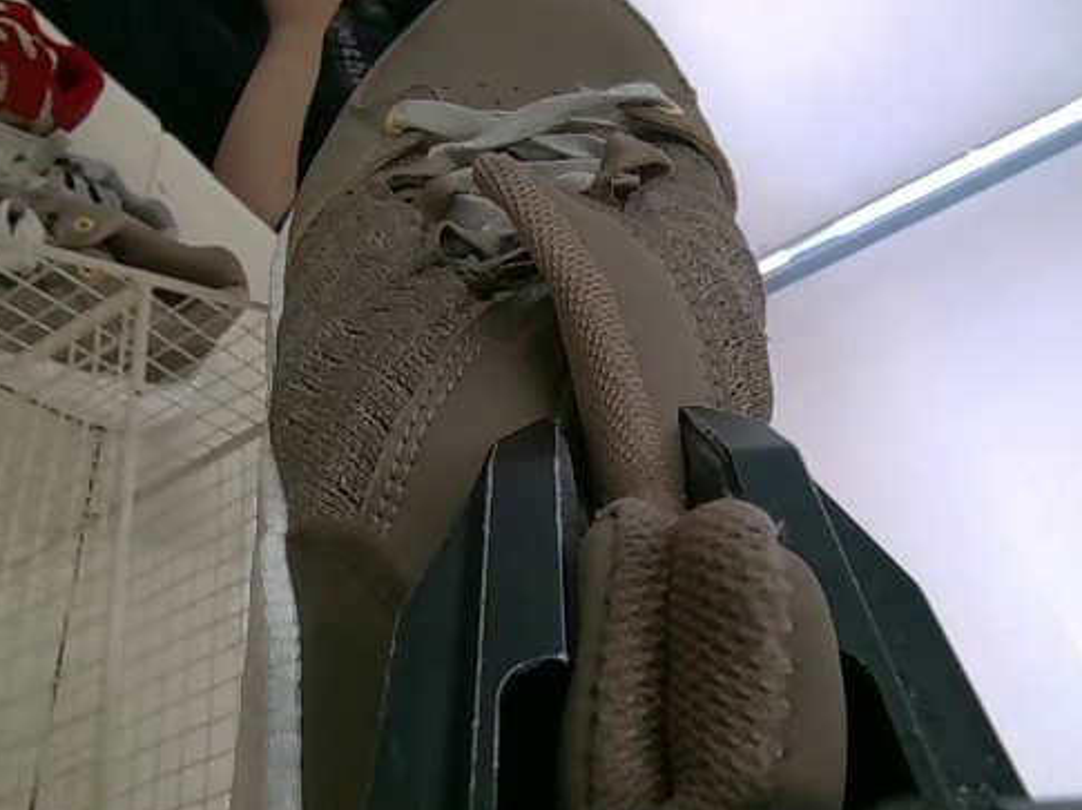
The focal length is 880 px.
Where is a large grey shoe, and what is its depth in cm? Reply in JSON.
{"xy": [605, 315], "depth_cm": 9.7}
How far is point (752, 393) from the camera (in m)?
0.12
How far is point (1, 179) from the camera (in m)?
0.43
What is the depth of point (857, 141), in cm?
102.4
